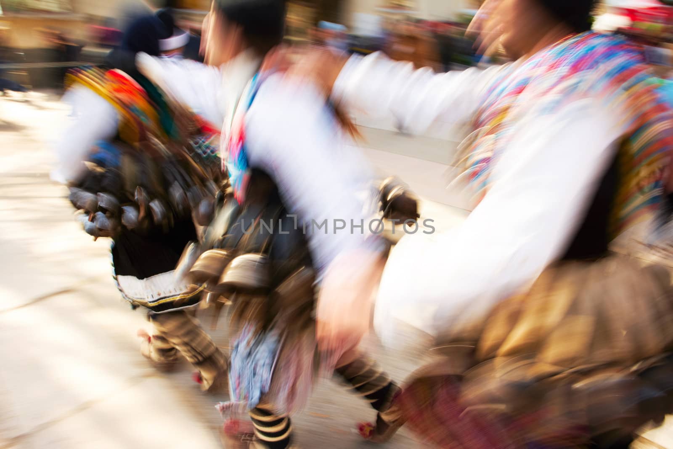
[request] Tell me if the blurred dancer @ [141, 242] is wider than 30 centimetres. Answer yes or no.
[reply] yes
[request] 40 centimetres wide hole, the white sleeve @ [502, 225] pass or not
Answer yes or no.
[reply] yes
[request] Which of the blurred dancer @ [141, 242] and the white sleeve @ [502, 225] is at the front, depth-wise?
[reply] the white sleeve
